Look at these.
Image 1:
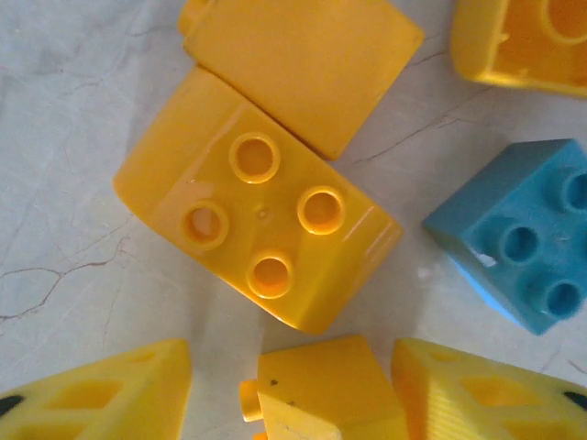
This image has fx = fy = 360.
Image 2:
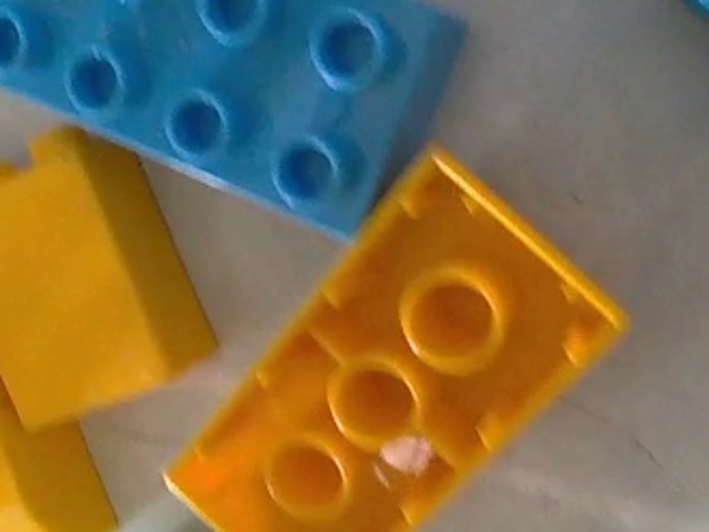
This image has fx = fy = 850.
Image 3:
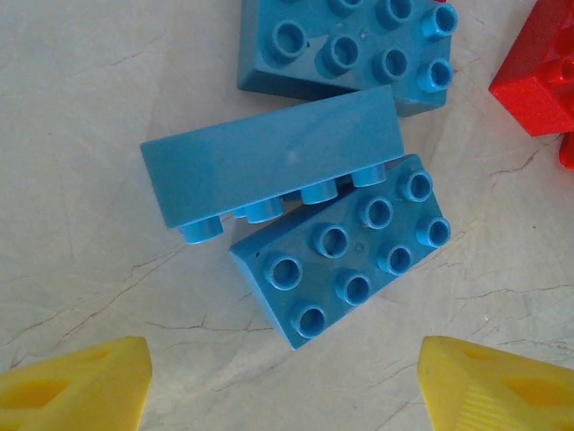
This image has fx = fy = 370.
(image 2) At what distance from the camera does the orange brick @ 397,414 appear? 11.5 cm
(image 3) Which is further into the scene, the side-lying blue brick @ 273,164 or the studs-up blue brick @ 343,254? the studs-up blue brick
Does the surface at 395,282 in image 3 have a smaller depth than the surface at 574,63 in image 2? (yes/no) no
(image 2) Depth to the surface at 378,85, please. 10.5 cm
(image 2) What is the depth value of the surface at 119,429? 15.4 cm
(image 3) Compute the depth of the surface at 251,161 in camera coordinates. 8.3 cm
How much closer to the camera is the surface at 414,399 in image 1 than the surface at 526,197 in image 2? 4.3 cm
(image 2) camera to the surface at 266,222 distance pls 13.6 cm
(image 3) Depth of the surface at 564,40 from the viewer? 13.2 cm
